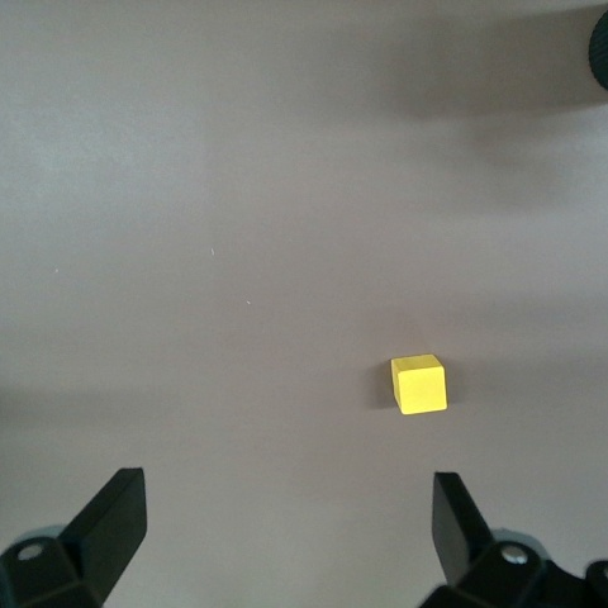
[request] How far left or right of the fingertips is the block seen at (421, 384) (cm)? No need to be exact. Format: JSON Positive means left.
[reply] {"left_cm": -11}
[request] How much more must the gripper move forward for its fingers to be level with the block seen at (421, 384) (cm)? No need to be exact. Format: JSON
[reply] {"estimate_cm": 35}
